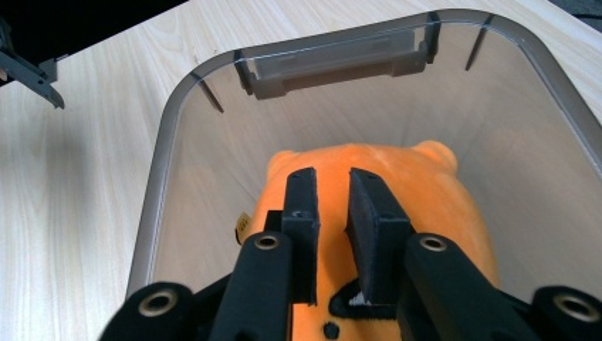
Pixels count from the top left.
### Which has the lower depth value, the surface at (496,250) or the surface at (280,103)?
the surface at (280,103)

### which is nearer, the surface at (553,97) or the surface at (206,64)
the surface at (553,97)

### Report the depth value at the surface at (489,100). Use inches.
around 6.0 in

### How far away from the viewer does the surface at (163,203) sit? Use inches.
around 4.8 in

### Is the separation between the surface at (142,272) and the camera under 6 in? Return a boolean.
true

